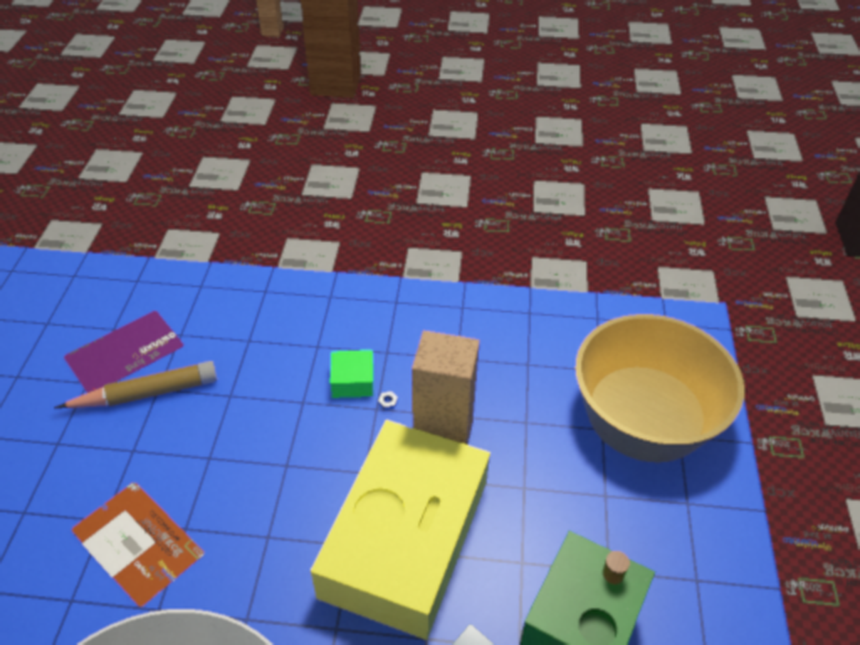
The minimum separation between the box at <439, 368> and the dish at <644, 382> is 0.077 m.
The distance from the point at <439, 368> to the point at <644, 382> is 0.209 m.
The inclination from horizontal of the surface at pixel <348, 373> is 2 degrees.
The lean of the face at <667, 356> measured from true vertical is 19 degrees.
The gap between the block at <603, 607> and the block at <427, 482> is 0.057 m.
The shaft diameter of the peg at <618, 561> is 0.014 m.
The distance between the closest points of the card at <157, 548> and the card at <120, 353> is 0.098 m.
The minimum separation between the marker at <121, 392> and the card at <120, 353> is 0.008 m.
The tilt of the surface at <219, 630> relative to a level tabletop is 89 degrees.
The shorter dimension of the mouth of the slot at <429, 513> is 0.008 m.
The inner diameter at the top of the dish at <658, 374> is 0.118 m.
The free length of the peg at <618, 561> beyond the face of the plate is 0.016 m.
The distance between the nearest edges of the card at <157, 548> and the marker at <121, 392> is 0.074 m.
